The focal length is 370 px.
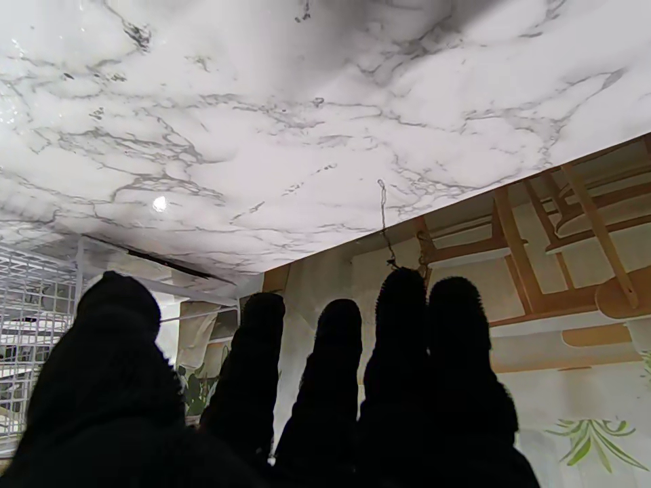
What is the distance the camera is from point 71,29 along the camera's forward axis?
136 millimetres

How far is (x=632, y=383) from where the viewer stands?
0.406m

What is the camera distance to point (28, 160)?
0.672ft

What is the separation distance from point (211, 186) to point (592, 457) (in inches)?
18.75

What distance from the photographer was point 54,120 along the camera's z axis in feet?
0.585

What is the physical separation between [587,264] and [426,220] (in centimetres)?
25.4

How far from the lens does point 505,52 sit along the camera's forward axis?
0.592ft

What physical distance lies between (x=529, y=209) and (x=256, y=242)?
0.423 m

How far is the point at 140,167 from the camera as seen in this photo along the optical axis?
22.7 cm

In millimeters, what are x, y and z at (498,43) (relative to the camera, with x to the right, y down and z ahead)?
(78, -91, 175)

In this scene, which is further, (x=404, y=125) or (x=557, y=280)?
(x=557, y=280)

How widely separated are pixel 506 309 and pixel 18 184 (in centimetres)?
54.6

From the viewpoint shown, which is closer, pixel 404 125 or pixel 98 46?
pixel 98 46

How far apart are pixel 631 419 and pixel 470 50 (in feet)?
1.415

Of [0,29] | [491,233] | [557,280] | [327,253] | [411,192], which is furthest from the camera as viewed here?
[327,253]

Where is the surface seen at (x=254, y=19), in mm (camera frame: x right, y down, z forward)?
(-28, -87, 145)

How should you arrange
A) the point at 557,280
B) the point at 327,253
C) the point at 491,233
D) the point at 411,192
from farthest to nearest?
the point at 327,253, the point at 491,233, the point at 557,280, the point at 411,192

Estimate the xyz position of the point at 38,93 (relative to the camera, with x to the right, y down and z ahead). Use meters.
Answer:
(-0.128, -0.068, 0.161)

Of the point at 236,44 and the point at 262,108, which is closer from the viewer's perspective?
the point at 236,44

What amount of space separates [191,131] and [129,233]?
0.160 metres

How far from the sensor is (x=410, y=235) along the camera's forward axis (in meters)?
0.685

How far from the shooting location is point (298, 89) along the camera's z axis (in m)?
0.185

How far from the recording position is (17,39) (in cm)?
13.6
